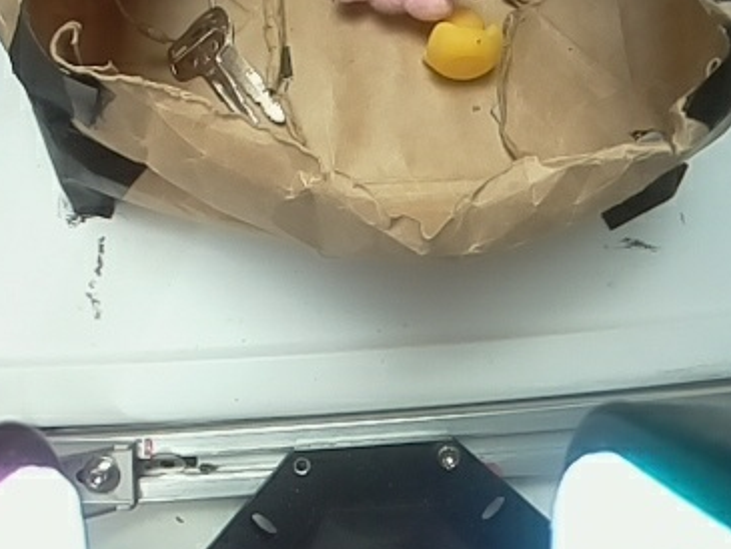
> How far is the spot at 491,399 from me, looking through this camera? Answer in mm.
304 millimeters
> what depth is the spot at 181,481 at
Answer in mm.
293 millimeters
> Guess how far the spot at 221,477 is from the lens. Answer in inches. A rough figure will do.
12 inches
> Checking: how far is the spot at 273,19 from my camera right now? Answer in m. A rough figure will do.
0.29 meters
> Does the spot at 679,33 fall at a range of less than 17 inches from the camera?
yep
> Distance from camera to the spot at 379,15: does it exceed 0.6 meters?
nope
